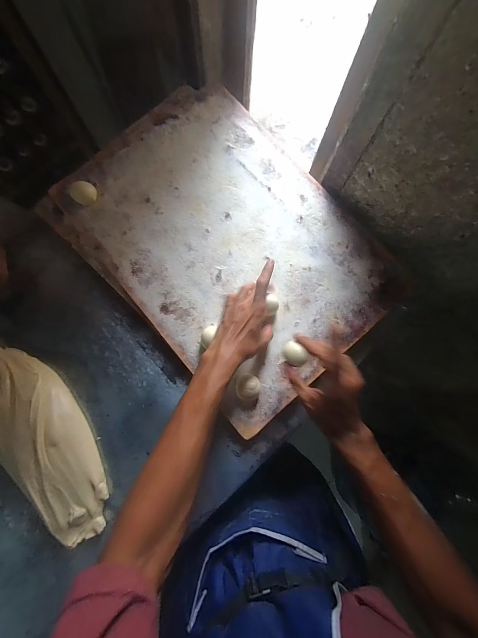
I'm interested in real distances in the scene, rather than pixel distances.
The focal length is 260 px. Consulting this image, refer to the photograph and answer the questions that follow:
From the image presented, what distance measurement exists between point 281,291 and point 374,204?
240 millimetres

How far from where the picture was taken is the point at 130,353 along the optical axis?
47.5 centimetres

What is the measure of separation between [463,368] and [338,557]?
675 mm

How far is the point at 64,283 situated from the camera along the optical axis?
50.1 centimetres

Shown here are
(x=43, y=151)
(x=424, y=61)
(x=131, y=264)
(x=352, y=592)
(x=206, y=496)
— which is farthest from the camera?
(x=43, y=151)

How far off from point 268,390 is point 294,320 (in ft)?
0.434

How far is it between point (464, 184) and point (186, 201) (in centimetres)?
44.6

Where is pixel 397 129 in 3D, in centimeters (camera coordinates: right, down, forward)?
(22.7, -27.1, 37.5)

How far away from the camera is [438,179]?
385mm

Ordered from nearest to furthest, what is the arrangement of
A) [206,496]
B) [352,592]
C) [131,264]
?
1. [352,592]
2. [206,496]
3. [131,264]

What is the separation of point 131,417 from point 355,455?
0.355m

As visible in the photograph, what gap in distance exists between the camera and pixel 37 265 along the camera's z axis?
500 mm

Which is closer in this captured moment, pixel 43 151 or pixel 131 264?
pixel 131 264

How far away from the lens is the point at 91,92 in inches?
50.22

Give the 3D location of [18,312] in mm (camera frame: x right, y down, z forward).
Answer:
(-407, -12, 488)

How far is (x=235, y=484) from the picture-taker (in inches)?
17.56

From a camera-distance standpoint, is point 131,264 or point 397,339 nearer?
point 131,264

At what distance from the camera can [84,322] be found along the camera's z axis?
0.494 metres

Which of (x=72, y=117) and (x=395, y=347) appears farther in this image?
(x=72, y=117)

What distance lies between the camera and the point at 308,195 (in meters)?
0.528

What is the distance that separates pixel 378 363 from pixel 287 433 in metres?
0.751

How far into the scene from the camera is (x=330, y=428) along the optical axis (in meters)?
0.350

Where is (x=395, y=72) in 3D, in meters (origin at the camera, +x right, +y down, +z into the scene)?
(0.198, -0.311, 0.330)
